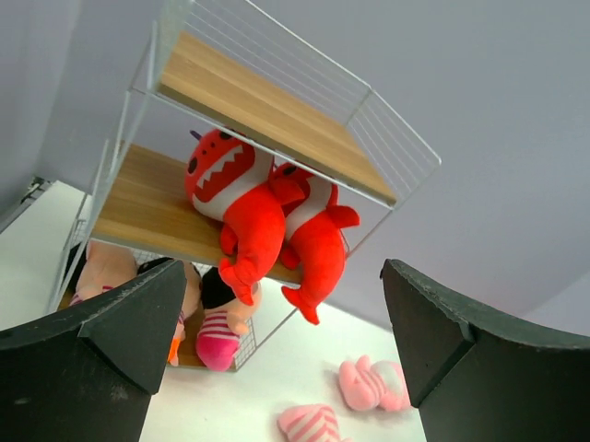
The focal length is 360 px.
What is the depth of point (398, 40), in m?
0.578
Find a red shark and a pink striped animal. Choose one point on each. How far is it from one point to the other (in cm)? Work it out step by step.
Red shark: pixel (228, 188), depth: about 40.2 cm
Pink striped animal: pixel (306, 423), depth: about 56.0 cm
Difference across the image: about 36.2 cm
Depth difference = 56.0 - 40.2 = 15.8 cm
Straight-line distance = sqrt(difference across the image^2 + depth difference^2) = sqrt(36.2^2 + 15.8^2) = 39.5 cm
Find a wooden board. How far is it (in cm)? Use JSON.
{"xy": [201, 78], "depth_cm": 33.6}
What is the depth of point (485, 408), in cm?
7.1
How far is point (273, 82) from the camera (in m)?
0.495
